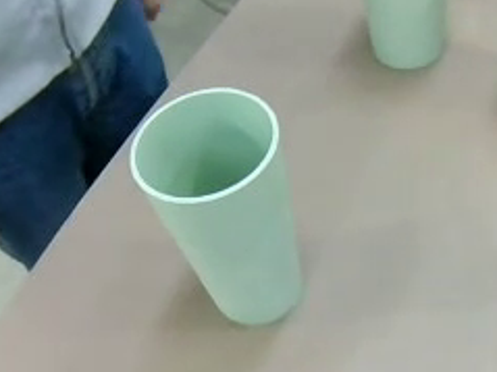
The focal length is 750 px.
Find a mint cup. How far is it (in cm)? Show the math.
Pixel: (208, 169)
Edge pixels: (161, 219), (290, 198)
Size in the image = √((290 − 161)² + (219 − 198)²) = 131 px
True size ≈ 7.9 cm
Distance from the camera = focal length × true size ÷ size in the image = 750 × 7.9 ÷ 131 = 45.2 cm
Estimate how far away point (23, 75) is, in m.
0.681
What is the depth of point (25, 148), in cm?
76.0
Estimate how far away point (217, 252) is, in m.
0.445
